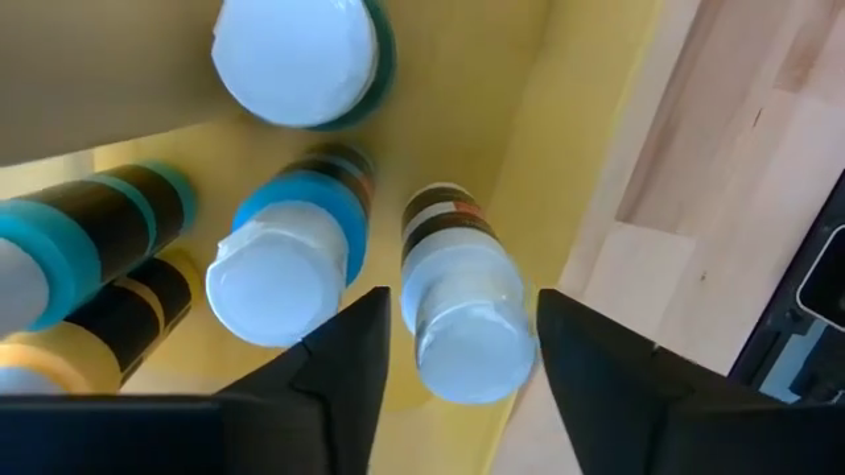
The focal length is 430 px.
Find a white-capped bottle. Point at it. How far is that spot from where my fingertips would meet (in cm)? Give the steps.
Where the fingertips would meet: at (465, 315), depth: about 11.0 cm
White-capped bottle: at (461, 317), depth: about 8.6 cm
Ahead = object depth - fingertip depth = 8.6 - 11.0 = -2.4 cm
Right of the fingertips: about -0.3 cm
Down from the fingertips: about -0.4 cm
Distance = sqrt(ahead^2 + right^2 + down^2) = sqrt((-2.4)^2 + (-0.3)^2 + (-0.4)^2) = 2.5 cm
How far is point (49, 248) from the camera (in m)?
0.11
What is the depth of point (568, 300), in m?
0.10
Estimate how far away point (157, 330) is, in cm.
15.6
